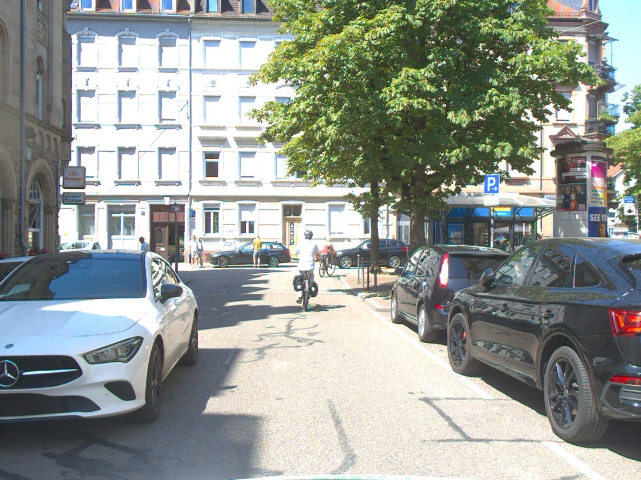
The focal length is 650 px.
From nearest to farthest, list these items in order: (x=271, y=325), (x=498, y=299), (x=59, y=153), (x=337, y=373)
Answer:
(x=498, y=299) → (x=337, y=373) → (x=271, y=325) → (x=59, y=153)

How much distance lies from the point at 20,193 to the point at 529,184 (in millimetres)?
33873

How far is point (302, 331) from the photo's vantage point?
11.7 m

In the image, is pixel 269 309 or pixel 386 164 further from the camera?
pixel 386 164

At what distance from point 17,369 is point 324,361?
4647 mm

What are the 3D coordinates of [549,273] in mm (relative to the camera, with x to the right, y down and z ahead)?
(2133, 296, 6008)

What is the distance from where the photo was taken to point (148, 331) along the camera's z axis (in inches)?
212

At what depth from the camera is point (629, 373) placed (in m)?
4.63

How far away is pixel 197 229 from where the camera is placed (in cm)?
4320

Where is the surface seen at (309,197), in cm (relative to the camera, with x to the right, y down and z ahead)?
(-71, -276, 4359)

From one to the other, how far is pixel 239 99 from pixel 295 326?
33.2m

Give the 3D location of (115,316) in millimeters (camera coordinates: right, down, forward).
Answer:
(-1693, 603, 5376)

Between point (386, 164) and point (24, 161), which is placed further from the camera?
point (24, 161)

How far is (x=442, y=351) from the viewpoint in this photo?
965 cm

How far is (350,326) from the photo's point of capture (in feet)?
41.2

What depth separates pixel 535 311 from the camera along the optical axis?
5985 millimetres

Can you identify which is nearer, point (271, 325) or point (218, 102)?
point (271, 325)

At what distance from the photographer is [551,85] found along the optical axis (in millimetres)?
15445

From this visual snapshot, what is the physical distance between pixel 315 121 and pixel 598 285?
12.2 m

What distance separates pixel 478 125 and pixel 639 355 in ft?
43.5

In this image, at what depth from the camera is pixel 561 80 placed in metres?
13.7

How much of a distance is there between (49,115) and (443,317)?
59.3ft

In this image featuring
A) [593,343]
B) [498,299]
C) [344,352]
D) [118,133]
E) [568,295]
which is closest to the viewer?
[593,343]
